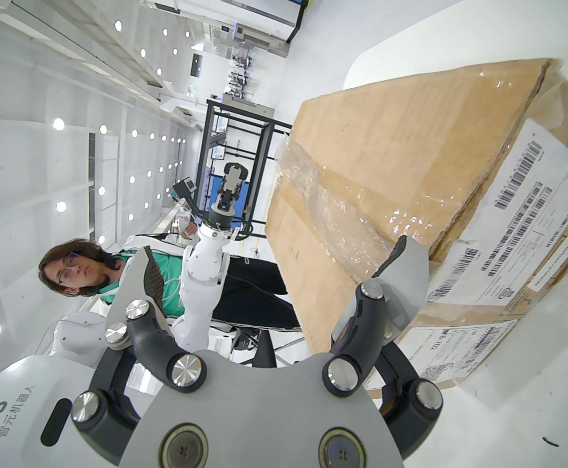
The actual distance between the box at (399, 146) and the spot at (275, 303) is close to 0.99 m.
The actual distance between the crinkled tape at (337, 208) and the spot at (238, 48) is close to 5.81 m.
The actual distance between the spot at (155, 188) and the spot at (127, 99) is close to 2.21 m.
The actual distance between the spot at (355, 41) and the spot at (343, 182) is close to 2.43 m.
In this photo, of the box at (399, 146) and the spot at (275, 303), the more distant one is the spot at (275, 303).
